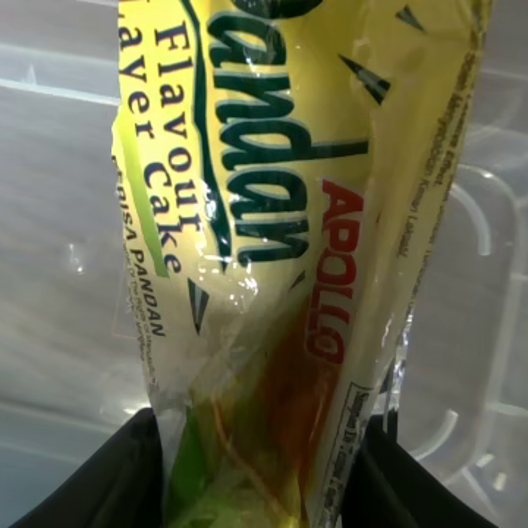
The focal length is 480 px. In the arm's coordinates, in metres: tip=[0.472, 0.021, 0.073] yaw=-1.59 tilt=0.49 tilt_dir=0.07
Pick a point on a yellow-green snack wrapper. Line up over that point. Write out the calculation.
Yellow-green snack wrapper: at (297, 97)
Where the gripper would land: (250, 366)
Gap right in the picture ≈ 0.009 m
Gap up in the picture ≈ 0.052 m
Picture right, in the arm's axes = (cos(yaw), sin(yaw)) = (cos(-1.59), sin(-1.59)) = (-0.019, -1.000)
Picture up, in the arm's axes = (-sin(yaw), cos(yaw)) = (1.000, -0.019)
Move = gap right × picture right + gap up × picture up = 0.009 × (-0.019, -1.000) + 0.052 × (1.000, -0.019) = (0.052, -0.010) m
Goal = tip + move = (0.472, 0.021) + (0.052, -0.010) = (0.524, 0.011) m
Length of the move = √(0.052² + (-0.010)²) = 0.053 m
Lined up before the move (within 0.02 m)? 0.053 ≥ 0.02, so no
